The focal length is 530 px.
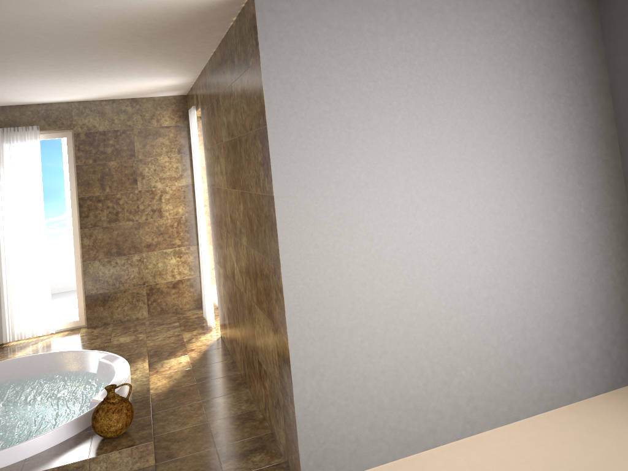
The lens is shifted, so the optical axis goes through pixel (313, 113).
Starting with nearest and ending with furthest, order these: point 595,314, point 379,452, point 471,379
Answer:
point 379,452 < point 471,379 < point 595,314

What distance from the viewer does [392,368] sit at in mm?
2791

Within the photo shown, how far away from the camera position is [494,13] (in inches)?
128

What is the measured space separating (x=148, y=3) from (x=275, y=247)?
1445 millimetres

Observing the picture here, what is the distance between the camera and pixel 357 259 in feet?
9.17

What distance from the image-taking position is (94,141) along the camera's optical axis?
599 cm

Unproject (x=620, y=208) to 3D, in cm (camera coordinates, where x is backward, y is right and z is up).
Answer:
(-340, 197, -61)

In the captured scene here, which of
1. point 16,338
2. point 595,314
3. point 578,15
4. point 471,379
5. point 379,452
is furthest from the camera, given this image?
point 16,338

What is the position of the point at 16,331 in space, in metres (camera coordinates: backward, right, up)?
(-5.51, -3.10, -2.27)

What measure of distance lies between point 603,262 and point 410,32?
1893mm

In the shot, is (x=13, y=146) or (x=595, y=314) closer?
(x=595, y=314)

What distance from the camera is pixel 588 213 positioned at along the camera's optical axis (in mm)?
3315

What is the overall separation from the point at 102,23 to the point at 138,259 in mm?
3721

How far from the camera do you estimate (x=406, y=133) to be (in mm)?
2971

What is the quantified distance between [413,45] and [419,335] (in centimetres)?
160

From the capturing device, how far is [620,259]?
11.0 feet

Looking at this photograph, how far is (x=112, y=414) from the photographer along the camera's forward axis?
300cm

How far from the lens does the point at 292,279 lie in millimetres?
2675

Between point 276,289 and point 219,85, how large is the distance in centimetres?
179

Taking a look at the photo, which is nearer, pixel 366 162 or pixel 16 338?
pixel 366 162

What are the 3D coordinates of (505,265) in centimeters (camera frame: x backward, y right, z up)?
(-308, 111, -89)

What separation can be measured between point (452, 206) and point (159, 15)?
200cm

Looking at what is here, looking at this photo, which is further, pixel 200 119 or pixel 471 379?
pixel 200 119
